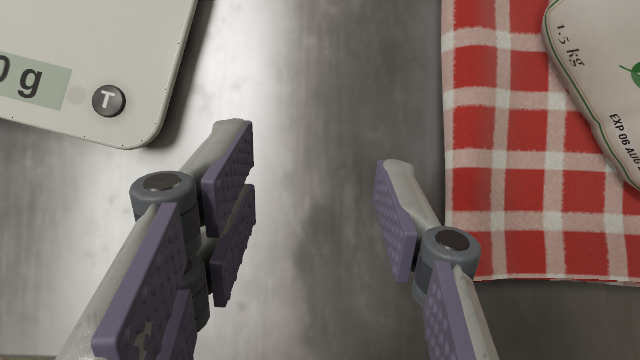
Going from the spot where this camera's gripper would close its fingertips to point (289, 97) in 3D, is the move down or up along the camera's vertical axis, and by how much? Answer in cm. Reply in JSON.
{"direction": "up", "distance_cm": 5.6}

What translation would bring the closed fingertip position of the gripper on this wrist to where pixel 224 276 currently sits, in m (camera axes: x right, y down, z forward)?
(-0.026, 0.021, -0.021)

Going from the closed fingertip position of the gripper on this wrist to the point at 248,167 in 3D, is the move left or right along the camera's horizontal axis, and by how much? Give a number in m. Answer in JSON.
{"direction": "left", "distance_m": 0.024}

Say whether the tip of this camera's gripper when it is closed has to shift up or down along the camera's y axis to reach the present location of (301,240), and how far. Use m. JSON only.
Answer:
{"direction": "down", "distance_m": 0.028}

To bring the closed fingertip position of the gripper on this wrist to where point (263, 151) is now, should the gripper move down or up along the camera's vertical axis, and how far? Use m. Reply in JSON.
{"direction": "up", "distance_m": 0.024}

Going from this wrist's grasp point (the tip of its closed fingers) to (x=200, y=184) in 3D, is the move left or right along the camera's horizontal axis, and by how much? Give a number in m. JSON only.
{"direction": "left", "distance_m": 0.030}

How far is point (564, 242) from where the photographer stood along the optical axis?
0.21 m

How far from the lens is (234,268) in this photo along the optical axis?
0.12 meters

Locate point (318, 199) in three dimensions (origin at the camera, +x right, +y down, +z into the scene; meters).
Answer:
(-0.001, 0.011, 0.222)

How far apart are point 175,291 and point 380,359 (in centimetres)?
17.0

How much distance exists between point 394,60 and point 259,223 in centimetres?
12.4

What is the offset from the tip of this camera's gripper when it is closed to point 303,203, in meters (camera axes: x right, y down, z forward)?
(-0.007, 0.007, 0.089)

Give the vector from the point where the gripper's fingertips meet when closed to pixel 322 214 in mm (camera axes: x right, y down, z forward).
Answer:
(4, 13, 89)

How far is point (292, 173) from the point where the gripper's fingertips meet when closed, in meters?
0.09

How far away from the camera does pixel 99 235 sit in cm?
22.4

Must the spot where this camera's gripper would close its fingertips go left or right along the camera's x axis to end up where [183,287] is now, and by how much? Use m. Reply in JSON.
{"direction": "left", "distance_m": 0.033}

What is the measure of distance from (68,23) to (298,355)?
22.7 centimetres

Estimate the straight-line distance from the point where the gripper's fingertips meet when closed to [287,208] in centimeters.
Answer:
9.1

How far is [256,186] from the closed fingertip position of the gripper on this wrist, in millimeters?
97

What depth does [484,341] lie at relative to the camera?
72mm
